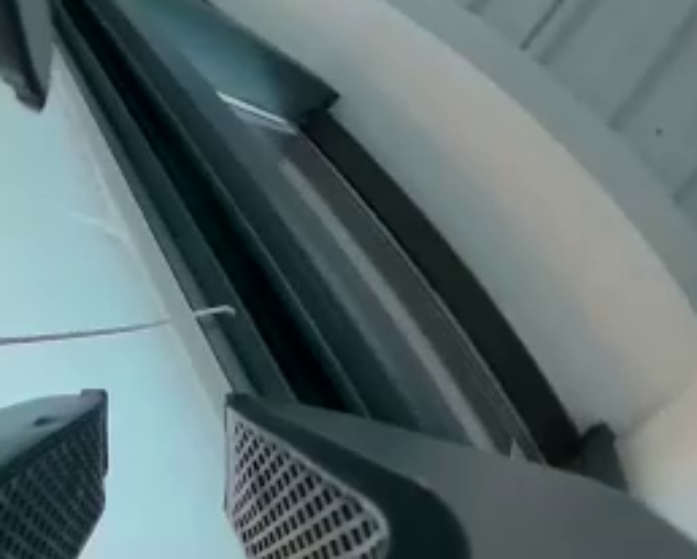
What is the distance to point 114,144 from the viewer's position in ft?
0.608

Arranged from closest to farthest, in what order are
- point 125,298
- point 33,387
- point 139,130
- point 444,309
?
point 33,387 → point 139,130 → point 125,298 → point 444,309

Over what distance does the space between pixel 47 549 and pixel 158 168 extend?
0.168 m

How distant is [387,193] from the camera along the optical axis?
91.6cm

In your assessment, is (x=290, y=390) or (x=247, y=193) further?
(x=247, y=193)

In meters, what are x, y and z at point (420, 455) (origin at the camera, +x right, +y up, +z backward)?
(0.016, -0.035, -0.086)

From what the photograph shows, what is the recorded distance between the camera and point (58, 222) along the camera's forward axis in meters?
0.205

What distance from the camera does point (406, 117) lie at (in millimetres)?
906

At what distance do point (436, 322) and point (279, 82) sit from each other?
0.546 meters

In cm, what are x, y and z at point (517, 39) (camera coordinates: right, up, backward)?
(51.5, 61.9, -108.2)

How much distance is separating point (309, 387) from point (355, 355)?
0.91 inches

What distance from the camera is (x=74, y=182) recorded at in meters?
0.236

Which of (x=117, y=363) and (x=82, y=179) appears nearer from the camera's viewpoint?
(x=117, y=363)

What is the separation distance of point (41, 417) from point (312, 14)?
1.130m

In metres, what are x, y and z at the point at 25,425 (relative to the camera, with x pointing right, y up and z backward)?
(-0.070, -0.039, -0.074)

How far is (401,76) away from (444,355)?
0.585 m

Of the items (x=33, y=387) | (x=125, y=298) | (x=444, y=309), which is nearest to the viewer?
(x=33, y=387)

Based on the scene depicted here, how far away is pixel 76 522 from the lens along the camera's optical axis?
0.088 meters

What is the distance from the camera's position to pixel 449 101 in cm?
86.9

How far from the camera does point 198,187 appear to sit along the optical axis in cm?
19.4

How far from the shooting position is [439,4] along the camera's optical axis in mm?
930

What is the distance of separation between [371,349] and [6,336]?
16.6cm

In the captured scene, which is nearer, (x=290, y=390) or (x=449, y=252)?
(x=290, y=390)
